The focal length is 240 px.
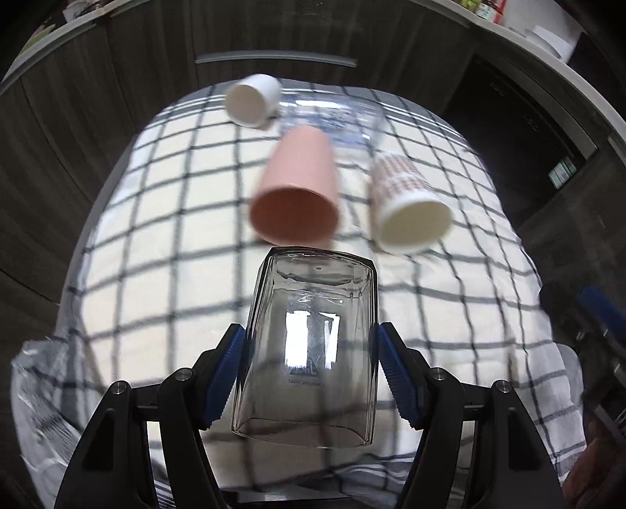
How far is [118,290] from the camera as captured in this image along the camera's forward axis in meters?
0.173

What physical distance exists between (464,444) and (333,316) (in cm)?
20.3

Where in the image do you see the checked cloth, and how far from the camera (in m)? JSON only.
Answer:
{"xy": [163, 249], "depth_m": 0.197}

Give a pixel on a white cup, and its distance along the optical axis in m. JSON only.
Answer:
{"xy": [252, 100], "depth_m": 0.247}

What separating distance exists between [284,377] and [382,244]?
0.157m

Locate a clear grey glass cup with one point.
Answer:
[308,345]

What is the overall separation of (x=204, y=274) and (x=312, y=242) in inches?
3.87

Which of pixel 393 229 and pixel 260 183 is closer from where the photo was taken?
pixel 260 183

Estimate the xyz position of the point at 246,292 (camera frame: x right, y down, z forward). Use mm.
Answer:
(-52, 22, 192)

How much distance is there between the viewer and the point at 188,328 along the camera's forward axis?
17.2cm

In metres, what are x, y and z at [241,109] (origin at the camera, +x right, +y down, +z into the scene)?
(-0.091, -0.208, 0.262)

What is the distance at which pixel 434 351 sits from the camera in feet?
0.617

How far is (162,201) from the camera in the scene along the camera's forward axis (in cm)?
21.9

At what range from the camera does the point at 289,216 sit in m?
0.201

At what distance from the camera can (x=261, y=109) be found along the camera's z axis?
0.258m

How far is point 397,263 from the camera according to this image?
0.221m

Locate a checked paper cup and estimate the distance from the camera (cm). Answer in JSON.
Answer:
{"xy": [406, 206], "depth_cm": 17.4}

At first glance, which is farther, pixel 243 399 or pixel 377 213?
pixel 377 213

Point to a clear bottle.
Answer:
[336,118]

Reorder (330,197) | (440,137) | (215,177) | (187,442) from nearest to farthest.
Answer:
1. (187,442)
2. (330,197)
3. (215,177)
4. (440,137)

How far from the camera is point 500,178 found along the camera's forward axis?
518 mm

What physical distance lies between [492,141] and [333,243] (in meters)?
0.734

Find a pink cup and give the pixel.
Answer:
(299, 191)
